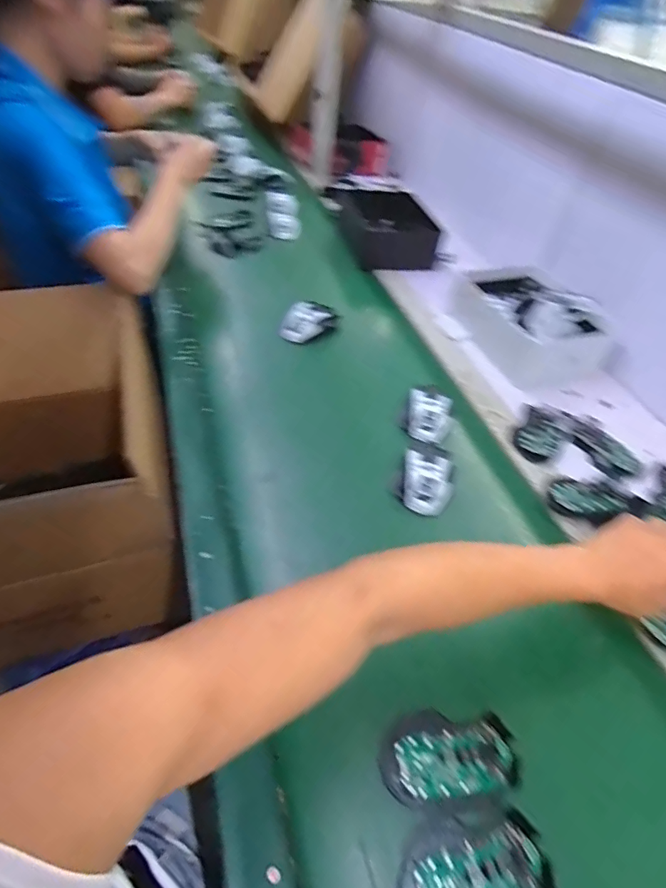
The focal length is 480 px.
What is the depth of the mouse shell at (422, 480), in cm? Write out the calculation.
Edges: (426, 444), (426, 517)
Real span ≈ 9.4 cm
Span in the image = 517 - 444 = 73 px
Depth = focal length · real span / span in the image = 480 · 9.4 / 73 = 61.8 cm
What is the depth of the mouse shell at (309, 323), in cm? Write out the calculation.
Edges: (281, 323), (339, 323)
Real span ≈ 10.1 cm
Span in the image = 339 - 281 = 58 px
Depth = focal length · real span / span in the image = 480 · 10.1 / 58 = 83.6 cm
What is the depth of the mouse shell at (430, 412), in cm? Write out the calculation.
Edges: (427, 386), (427, 444)
Real span ≈ 8.6 cm
Span in the image = 444 - 386 = 58 px
Depth = focal length · real span / span in the image = 480 · 8.6 / 58 = 71.2 cm
